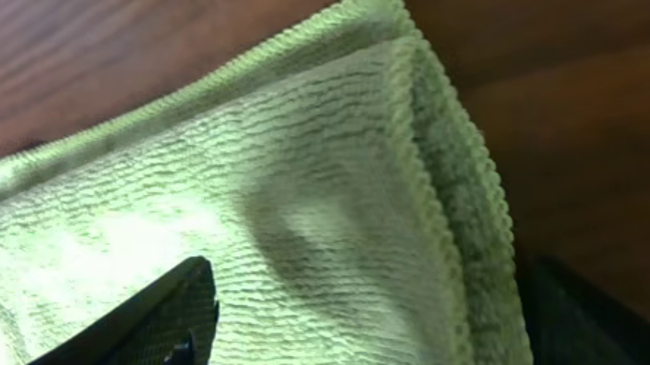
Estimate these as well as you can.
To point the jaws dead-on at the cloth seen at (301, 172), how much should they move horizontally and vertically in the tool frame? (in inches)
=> Shift 0.5 in left and 0.8 in up.
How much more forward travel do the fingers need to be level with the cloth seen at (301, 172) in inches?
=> 0.5 in ahead.
